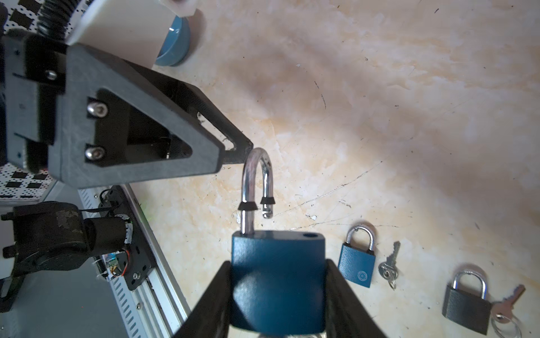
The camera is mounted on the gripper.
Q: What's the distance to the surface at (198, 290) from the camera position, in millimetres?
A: 305mm
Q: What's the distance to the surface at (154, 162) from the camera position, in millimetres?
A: 101mm
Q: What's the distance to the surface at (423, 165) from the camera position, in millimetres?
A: 223mm
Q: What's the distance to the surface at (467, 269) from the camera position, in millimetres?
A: 195mm
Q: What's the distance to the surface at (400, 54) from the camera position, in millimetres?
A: 252mm
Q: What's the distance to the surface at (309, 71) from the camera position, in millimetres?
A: 296mm
